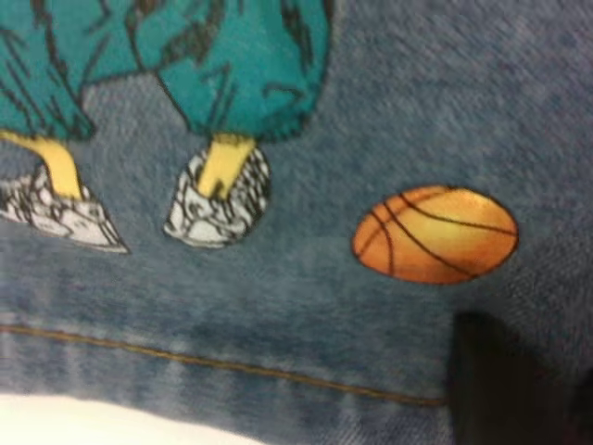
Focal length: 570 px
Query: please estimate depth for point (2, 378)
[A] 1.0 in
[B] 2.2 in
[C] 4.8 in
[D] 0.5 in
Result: [C]
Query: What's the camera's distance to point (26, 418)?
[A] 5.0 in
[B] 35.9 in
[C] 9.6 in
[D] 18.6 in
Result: [A]
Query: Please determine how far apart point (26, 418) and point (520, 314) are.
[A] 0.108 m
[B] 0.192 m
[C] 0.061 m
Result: [A]
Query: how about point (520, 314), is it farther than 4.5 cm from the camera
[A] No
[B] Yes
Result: [B]
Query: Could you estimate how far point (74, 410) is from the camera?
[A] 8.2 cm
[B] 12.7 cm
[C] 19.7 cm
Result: [B]
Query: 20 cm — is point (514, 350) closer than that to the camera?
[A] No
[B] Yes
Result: [B]
